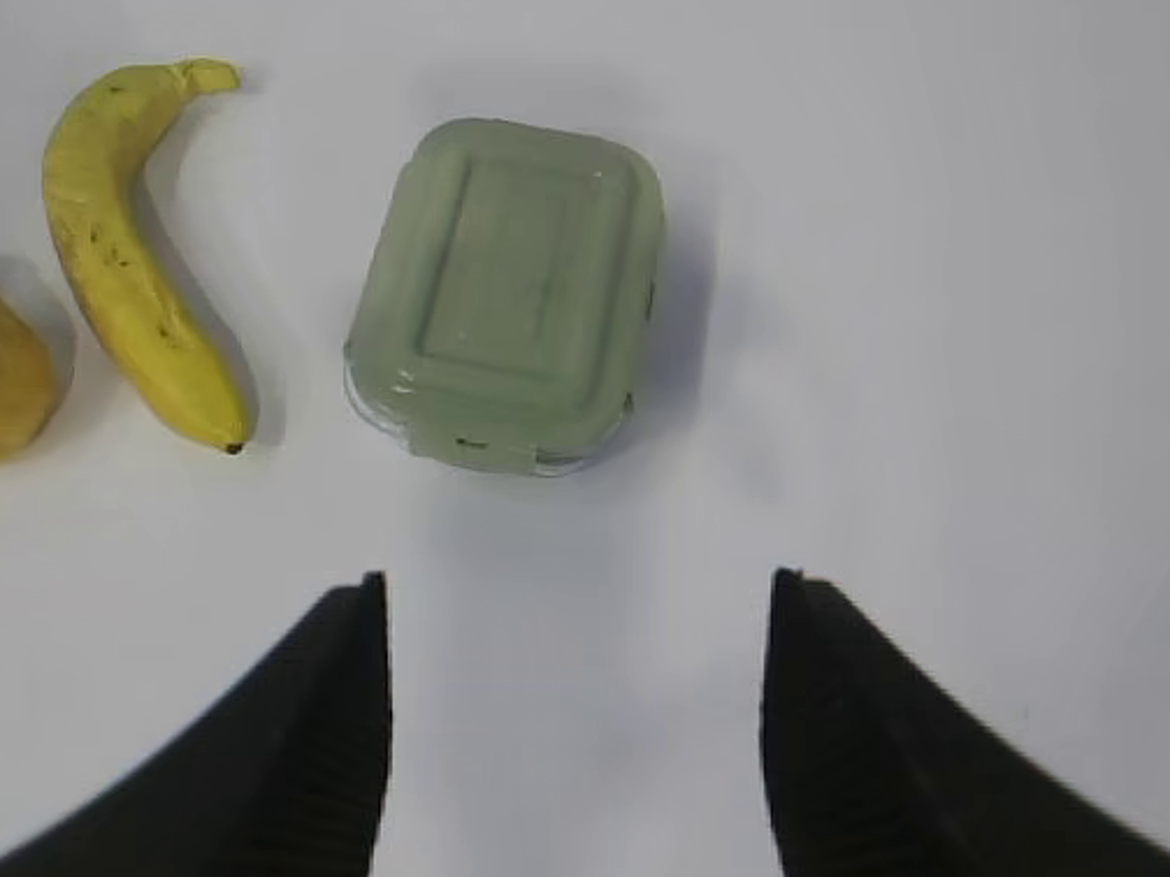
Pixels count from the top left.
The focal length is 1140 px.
To grasp the lunch box near (507, 286), the gripper must open about four inches.
The distance between the lens and the banana near (140, 244) is seventeen inches.
Looking through the camera, the lunch box near (507, 286) is about sixteen inches away.
A straight line from the lunch box near (507, 286) to the banana near (140, 244) would be six inches long.
